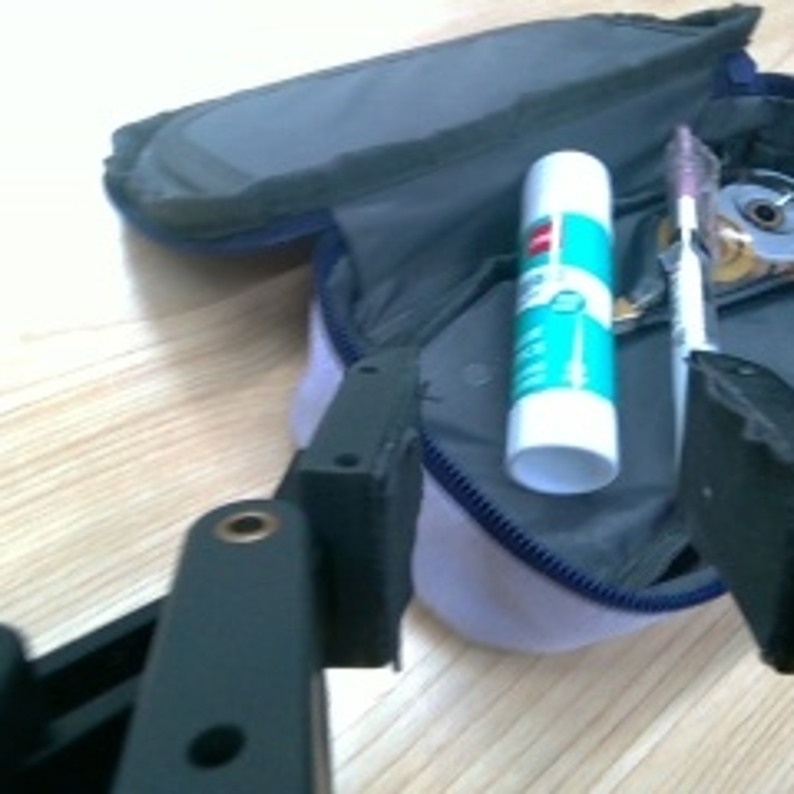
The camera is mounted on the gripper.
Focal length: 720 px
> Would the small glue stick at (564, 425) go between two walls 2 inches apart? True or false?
true
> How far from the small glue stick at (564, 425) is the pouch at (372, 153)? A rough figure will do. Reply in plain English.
Looks like 3 inches.
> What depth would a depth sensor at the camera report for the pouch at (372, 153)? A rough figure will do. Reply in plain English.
It's about 7 inches away.
